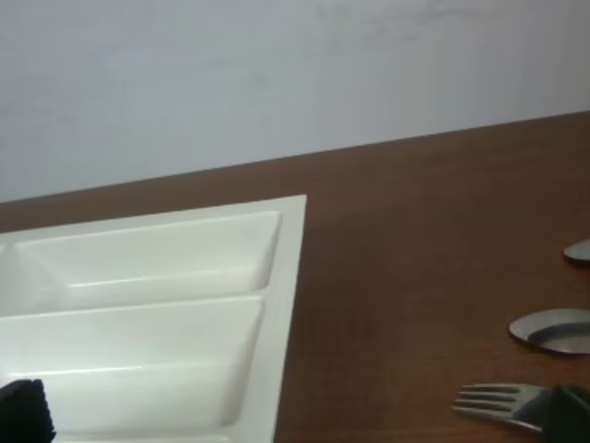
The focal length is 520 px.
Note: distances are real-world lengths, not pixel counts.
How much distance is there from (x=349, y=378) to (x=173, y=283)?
7.29 inches

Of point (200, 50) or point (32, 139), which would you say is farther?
point (32, 139)

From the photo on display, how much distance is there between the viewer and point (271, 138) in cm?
60.4

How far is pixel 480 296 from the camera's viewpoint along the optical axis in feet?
1.163

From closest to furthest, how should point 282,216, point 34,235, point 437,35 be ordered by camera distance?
point 282,216
point 34,235
point 437,35

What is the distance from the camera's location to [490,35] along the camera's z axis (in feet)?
1.758

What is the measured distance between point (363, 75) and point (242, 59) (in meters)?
0.133

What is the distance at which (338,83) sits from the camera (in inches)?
22.38

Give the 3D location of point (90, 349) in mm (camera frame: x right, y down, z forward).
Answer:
(-141, 88, 355)

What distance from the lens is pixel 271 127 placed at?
1.960 feet

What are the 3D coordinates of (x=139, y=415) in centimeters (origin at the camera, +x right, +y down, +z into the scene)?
(-9.5, 11.8, 31.6)

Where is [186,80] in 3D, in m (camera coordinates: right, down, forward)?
(-0.122, -0.158, 0.579)

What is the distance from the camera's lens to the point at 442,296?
362mm

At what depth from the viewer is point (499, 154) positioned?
20.56 inches

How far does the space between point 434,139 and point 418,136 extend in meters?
0.021

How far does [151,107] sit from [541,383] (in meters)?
0.486

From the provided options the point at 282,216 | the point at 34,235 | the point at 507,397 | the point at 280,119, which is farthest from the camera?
the point at 280,119

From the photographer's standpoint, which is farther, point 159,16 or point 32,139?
point 32,139

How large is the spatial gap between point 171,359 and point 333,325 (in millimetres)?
111

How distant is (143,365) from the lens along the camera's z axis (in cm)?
35.2

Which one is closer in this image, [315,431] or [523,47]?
[315,431]

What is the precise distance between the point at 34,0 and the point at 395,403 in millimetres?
542

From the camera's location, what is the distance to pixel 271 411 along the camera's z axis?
241 mm
